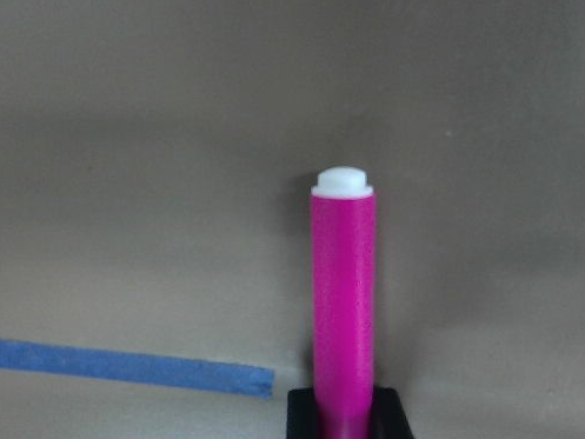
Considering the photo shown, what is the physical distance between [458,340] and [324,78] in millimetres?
79

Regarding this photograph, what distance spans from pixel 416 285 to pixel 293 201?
0.040 meters

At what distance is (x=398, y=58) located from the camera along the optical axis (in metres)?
0.133

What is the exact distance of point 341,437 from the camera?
0.143 metres

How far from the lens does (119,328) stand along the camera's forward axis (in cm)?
16.4

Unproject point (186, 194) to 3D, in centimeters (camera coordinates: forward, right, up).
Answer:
(15.0, -2.9, 0.7)

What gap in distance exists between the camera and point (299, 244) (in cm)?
14.9

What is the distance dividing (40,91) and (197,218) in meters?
0.054

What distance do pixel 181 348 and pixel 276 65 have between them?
86mm

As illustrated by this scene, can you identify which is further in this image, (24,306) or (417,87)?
(24,306)

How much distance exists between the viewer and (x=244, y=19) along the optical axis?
136mm

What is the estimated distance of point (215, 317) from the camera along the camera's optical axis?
158mm

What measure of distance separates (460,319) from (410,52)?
2.82 inches

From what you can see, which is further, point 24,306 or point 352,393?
point 24,306

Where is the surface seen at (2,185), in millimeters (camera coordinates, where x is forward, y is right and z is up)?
(157, -82, 10)

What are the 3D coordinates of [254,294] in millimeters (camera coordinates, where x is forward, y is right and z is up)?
(154, -11, -21)

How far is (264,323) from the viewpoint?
0.513 ft

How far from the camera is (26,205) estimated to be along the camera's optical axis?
157 mm

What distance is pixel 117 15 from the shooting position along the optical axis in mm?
140

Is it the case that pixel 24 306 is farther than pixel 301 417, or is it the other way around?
pixel 24 306

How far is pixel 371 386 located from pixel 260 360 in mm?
34
